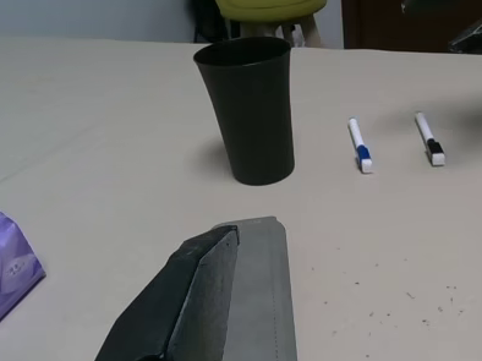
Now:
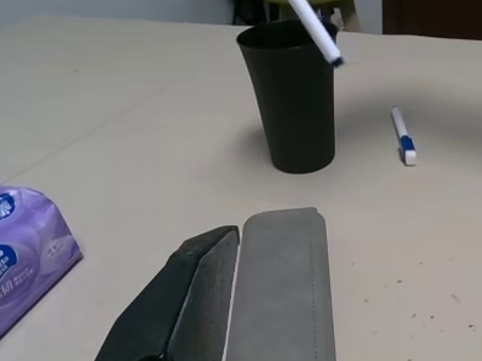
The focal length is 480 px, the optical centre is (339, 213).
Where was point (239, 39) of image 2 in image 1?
[196, 57]
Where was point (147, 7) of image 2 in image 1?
[106, 27]
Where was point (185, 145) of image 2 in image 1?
[147, 161]
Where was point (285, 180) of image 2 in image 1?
[246, 192]
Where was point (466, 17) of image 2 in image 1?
[424, 31]
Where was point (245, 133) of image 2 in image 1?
[205, 150]
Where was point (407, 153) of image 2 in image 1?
[364, 162]
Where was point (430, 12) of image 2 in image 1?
[388, 27]
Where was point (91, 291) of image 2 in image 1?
[54, 308]
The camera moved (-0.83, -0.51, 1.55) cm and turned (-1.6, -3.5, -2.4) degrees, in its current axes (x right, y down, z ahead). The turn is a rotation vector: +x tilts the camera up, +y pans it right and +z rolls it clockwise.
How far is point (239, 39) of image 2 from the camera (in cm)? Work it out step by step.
Same point in image 1: (196, 57)
Lens distortion: small
Without the rotation = (196, 57) rotated by (1.6, 3.5, 2.4) degrees = (233, 39)
Parallax in x = 233 - 239 = -6 px, too small to triangulate
Depth by eye ≈ 37.8 cm
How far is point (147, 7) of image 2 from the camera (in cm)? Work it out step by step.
Same point in image 1: (106, 27)
Lens distortion: small
Without the rotation = (106, 27) rotated by (1.6, 3.5, 2.4) degrees = (147, 8)
Parallax in y = 8 - 7 = 1 px, too small to triangulate
Depth by eye ≈ 183.7 cm
